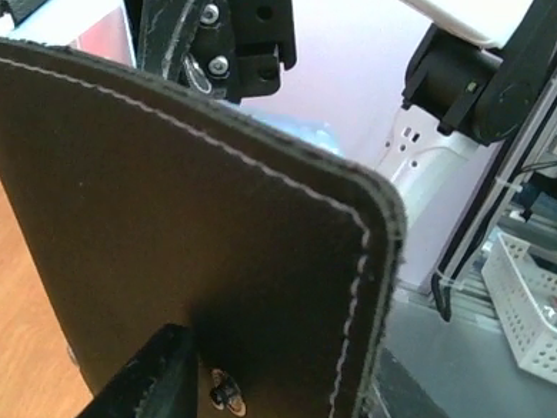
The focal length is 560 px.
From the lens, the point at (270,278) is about 7.1 centimeters away.
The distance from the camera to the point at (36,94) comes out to 8.3 centimeters.
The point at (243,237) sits 7.1 centimeters from the camera.
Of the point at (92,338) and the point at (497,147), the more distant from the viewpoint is the point at (497,147).
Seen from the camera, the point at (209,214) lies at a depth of 7.3 centimeters.
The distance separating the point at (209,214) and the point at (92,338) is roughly 7.0 centimeters.
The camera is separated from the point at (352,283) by 6.3 centimeters.
